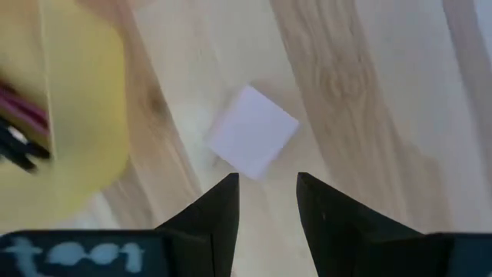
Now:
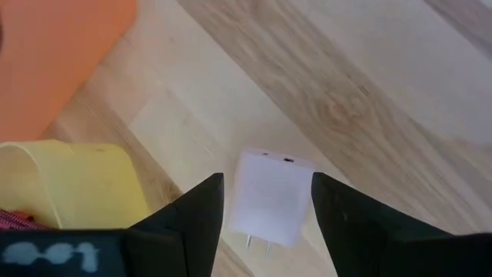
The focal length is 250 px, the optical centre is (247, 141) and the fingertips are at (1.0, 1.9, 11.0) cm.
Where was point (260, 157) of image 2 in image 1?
[256, 92]
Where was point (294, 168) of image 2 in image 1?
[283, 115]
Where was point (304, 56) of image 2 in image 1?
[331, 21]
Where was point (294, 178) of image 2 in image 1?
[280, 127]
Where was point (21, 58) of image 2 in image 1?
out of view
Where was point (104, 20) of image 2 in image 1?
out of view
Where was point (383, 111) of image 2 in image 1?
[371, 98]
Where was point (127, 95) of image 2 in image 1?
out of view
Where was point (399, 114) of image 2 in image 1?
[381, 106]
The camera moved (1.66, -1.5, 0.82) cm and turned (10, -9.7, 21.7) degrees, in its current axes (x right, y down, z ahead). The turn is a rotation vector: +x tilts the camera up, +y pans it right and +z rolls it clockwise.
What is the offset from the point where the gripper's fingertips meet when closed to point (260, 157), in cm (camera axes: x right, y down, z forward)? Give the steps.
Same point in image 1: (256, 92)
Lens distortion: small
Corrected for the turn = (256, 92) rotated by (-10, 9.7, -21.7) degrees = (287, 127)
Parallax in y = 127 - 157 = -30 px
Pixels from centre = 127 - 141 = -14 px
Depth = (focal length · move down - pixels from centre · move ahead) / parallax = (250 · (-1.5) - (-14) · 0.82) / (-30) = (-375 - (-11.48)) / (-30) = -363.52 / (-30) = 12.1 cm
Right of the camera = (x - centre x) · depth / focal length = (260 - 247) · 12.1 / 250 = 0.6 cm
Down from the camera = (y - centre y) · depth / focal length = (157 - 141) · 12.1 / 250 = 0.8 cm
Offset = (right, down, depth) - fingertips = (0.6, 0.8, 12.1) - (1.0, 1.9, 11.0) = (-0.4, -1.1, 1.1) cm
Between the fingers? maybe
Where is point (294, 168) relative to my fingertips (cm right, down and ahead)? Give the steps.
Same point in image 1: (283, 115)
Lens distortion: small
Corrected for the turn = (283, 115) rotated by (-10, 9.7, -21.7) degrees = (322, 138)
Parallax in y = 138 - 168 = -30 px
Pixels from centre = 138 - 141 = -3 px
Depth = (focal length · move down - pixels from centre · move ahead) / parallax = (250 · (-1.5) - (-3) · 0.82) / (-30) = (-375 - (-2.46)) / (-30) = -372.54 / (-30) = 12.4 cm
Right of the camera = (x - centre x) · depth / focal length = (294 - 247) · 12.4 / 250 = 2.3 cm
Down from the camera = (y - centre y) · depth / focal length = (168 - 141) · 12.4 / 250 = 1.3 cm
Offset = (right, down, depth) - fingertips = (2.3, 1.3, 12.4) - (1.0, 1.9, 11.0) = (1.3, -0.6, 1.4) cm
Between the fingers? no
